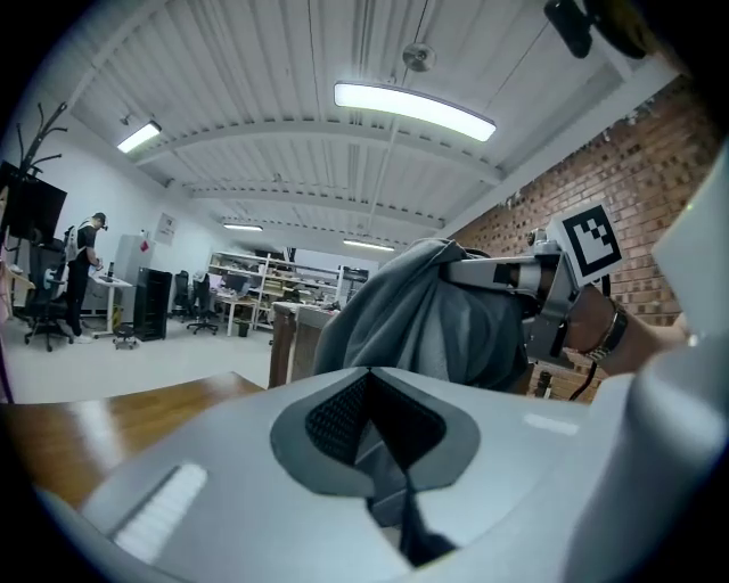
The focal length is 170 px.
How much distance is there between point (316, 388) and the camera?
0.074m

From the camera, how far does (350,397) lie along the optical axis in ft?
0.269

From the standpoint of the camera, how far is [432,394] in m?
0.068

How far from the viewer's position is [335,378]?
8.7cm

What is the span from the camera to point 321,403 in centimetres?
6.4

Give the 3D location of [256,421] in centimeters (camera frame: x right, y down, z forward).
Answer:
(-4.1, 5.2, 4.7)

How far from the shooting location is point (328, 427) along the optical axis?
0.065 meters

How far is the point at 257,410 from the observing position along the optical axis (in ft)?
0.176

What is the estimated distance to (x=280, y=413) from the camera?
5.4 cm

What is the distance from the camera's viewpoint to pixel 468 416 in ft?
0.163

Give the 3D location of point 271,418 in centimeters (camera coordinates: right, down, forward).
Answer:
(-3.7, 5.2, 5.1)
